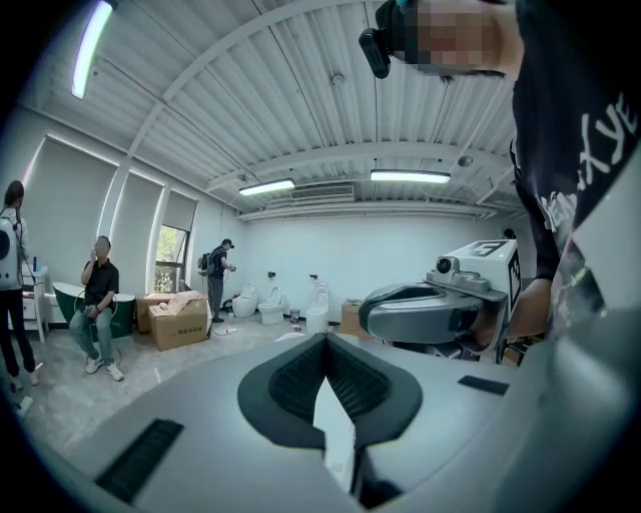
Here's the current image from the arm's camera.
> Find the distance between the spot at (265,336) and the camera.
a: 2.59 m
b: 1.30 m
a
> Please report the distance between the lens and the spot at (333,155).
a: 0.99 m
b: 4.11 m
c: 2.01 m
c
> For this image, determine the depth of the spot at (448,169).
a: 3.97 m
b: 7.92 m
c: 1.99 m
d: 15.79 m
c
